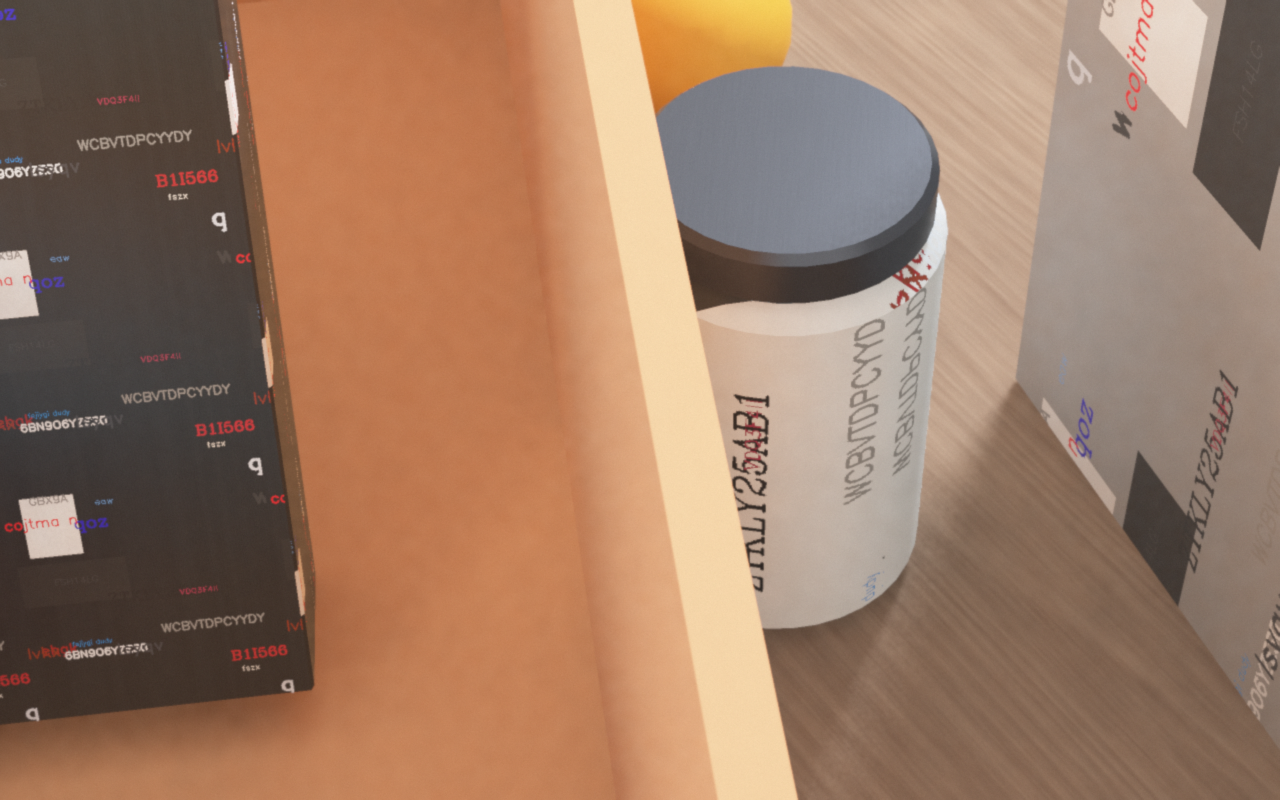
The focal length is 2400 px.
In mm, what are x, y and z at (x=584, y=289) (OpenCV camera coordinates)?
(-11, -22, 487)

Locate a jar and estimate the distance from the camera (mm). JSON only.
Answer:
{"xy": [813, 320], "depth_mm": 529}

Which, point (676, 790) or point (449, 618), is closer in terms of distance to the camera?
point (676, 790)

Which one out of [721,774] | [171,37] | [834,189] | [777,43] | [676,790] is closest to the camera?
[721,774]

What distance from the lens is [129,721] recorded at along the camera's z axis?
0.589m

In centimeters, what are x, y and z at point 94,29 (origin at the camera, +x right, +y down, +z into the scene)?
(-11.3, -7.6, 49.5)

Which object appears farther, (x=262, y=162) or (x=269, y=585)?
(x=262, y=162)

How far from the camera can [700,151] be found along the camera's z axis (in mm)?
542

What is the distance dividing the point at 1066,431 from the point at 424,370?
17.8cm

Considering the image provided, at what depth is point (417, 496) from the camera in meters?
0.639

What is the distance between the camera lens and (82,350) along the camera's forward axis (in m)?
0.527

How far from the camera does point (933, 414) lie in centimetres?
66.1

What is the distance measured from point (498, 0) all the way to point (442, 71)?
0.133 ft

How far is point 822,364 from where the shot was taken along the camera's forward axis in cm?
53.6

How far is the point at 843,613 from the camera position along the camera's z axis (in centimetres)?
60.4

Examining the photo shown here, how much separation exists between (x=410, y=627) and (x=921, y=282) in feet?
0.536

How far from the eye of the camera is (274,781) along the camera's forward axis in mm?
576

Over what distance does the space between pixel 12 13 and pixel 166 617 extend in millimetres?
148
